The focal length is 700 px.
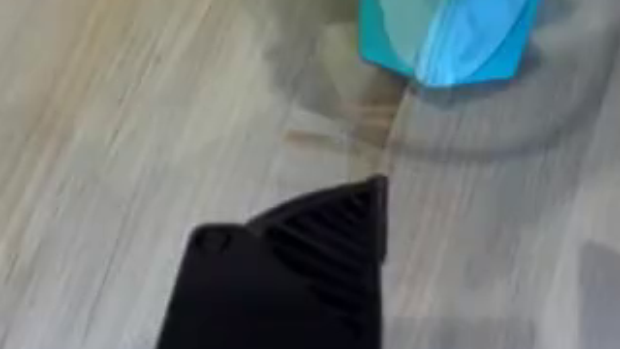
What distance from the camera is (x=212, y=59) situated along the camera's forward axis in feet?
1.13

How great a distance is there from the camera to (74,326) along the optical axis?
31.8cm

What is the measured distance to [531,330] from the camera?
0.988 feet

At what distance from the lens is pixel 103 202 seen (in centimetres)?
33.1

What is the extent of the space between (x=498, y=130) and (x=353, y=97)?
0.232 ft

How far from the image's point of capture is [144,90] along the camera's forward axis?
34.4cm

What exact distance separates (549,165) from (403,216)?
0.238ft

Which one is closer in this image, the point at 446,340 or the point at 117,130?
the point at 446,340

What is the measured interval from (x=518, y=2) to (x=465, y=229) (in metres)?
0.10

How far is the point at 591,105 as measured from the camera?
0.33m

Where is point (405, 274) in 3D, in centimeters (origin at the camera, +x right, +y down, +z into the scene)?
(4.3, 4.4, 31.1)

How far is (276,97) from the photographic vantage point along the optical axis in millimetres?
338

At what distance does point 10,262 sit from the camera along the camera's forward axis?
327 millimetres

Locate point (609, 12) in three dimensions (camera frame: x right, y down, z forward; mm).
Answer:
(150, -81, 337)

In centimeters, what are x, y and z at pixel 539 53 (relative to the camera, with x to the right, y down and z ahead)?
(11.3, -5.9, 33.4)

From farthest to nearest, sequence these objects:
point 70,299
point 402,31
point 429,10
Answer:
point 70,299
point 402,31
point 429,10

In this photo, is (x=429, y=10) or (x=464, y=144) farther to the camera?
(x=464, y=144)

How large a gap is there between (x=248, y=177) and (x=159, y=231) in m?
0.05

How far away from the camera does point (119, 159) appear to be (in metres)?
0.34

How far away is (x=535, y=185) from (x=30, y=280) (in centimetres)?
22.8

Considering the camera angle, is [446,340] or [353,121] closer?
[446,340]

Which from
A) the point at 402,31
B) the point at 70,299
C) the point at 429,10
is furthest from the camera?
the point at 70,299

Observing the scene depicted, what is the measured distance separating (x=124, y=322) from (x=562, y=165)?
0.21 metres
